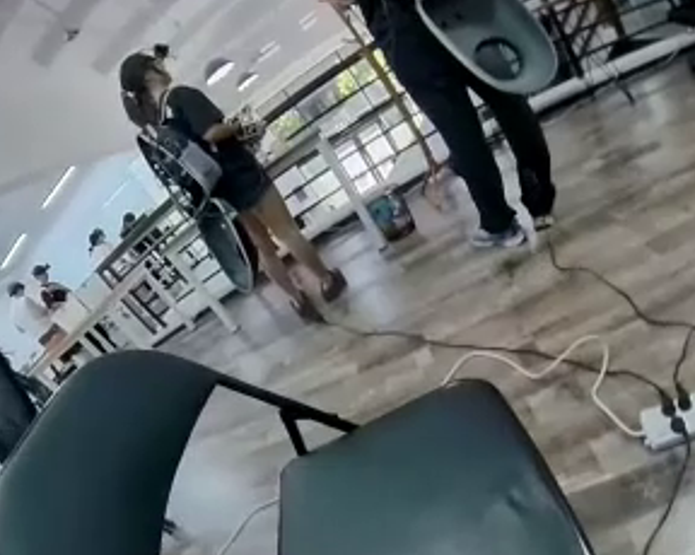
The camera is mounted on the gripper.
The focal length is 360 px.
Q: How far does the camera sit from the spot at pixel (187, 167) in feet? Roughly is fine. Number only.
A: 5
Q: The spot at pixel (15, 177) or the chair at pixel (430, 510): which one is farther away from the camera?
A: spot at pixel (15, 177)
Q: In terms of distance from the camera, does the spot at pixel (293, 220) exceed the spot at pixel (201, 507)? (Y/N)
A: Y
Q: Given the spot at pixel (457, 199) and the spot at pixel (440, 529), return the one closer to the camera.
A: spot at pixel (440, 529)
Q: How far does the camera sit from the spot at pixel (160, 100) in feet? Roughly is fine. Number only.
A: 5
